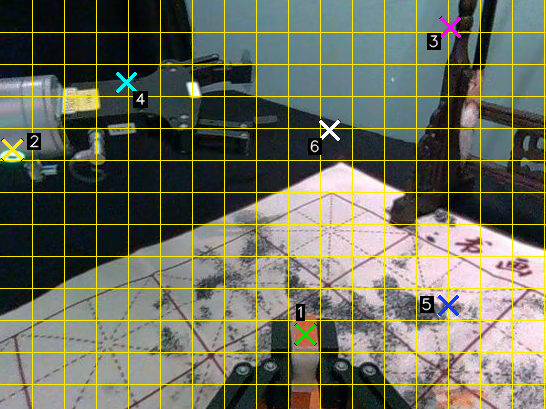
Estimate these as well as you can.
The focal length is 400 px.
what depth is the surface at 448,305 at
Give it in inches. ~10.6 in.
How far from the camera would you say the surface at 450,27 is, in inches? ~16.3 in.
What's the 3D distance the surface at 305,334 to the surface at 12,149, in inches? ~9.3 in.
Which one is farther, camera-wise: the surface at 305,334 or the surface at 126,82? The surface at 126,82.
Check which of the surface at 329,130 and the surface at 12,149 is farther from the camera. The surface at 329,130.
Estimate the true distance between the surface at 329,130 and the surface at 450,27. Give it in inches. ~7.9 in.
